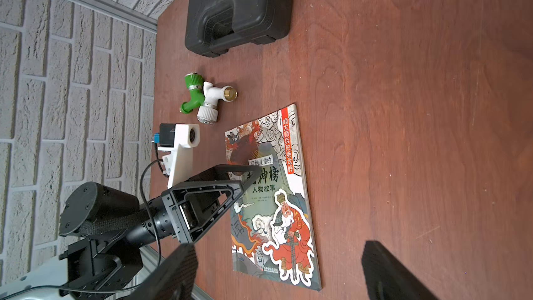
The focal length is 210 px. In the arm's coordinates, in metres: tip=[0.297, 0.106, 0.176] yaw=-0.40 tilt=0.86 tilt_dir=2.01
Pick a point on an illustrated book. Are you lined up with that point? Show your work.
Illustrated book: pixel (277, 211)
Spot straight below the gripper: (388, 195)
Gap right in the image ≈ -0.159 m
Gap up in the image ≈ -0.042 m
Image right, in the arm's axes = (cos(yaw), sin(yaw)) = (cos(-0.40), sin(-0.40)) = (0.921, -0.389)
Image up, in the arm's axes = (-sin(yaw), cos(yaw)) = (0.389, 0.921)
Move = gap right × image right + gap up × image up = -0.159 × (0.921, -0.389) + (-0.042) × (0.389, 0.921) = (-0.163, 0.023) m
New position = tip + move = (0.297, 0.106) + (-0.163, 0.023) = (0.134, 0.129) m
Distance to move = √((-0.163)² + 0.023²) = 0.165 m
Lined up (within 0.02 m)? 0.165 ≥ 0.02, so no
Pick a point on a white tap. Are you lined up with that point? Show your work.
White tap: pixel (214, 100)
Spot straight below the gripper: (388, 195)
Gap right in the image ≈ -0.317 m
Gap up in the image ≈ 0.139 m
Image right, in the arm's axes = (cos(yaw), sin(yaw)) = (cos(-0.40), sin(-0.40)) = (0.921, -0.389)
Image up, in the arm's axes = (-sin(yaw), cos(yaw)) = (0.389, 0.921)
Move = gap right × image right + gap up × image up = -0.317 × (0.921, -0.389) + 0.139 × (0.389, 0.921) = (-0.238, 0.251) m
New position = tip + move = (0.297, 0.106) + (-0.238, 0.251) = (0.059, 0.357) m
Distance to move = √((-0.238)² + 0.251²) = 0.346 m
Lined up (within 0.02 m)? 0.346 ≥ 0.02, so no
